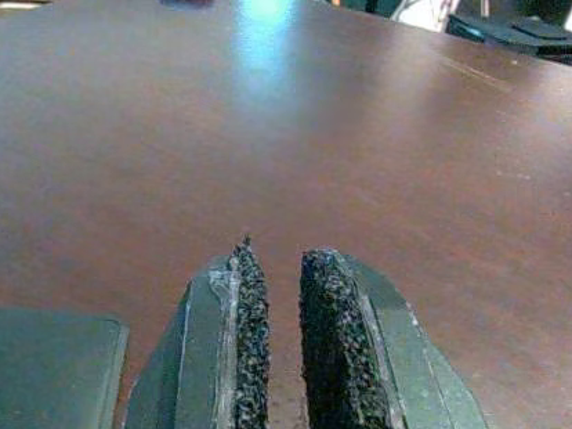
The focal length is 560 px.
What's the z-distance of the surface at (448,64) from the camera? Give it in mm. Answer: 603 mm.
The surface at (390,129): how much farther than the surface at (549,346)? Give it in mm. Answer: 171 mm.
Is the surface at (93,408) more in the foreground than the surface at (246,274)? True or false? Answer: False.
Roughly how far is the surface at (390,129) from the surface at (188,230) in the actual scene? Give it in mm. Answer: 211 mm.
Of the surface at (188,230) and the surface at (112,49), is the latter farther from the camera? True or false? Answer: True.
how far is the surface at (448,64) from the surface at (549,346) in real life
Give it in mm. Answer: 406 mm.
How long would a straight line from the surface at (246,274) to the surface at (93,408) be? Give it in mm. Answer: 123 mm.
